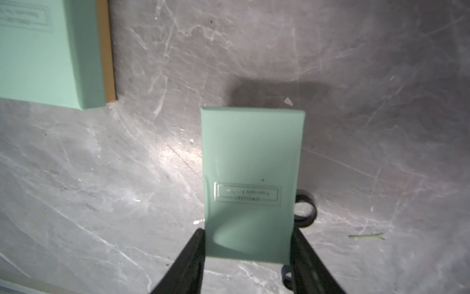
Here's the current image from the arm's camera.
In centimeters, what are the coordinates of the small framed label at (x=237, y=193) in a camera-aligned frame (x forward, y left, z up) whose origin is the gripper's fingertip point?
[-1.2, 0.3, 2.7]
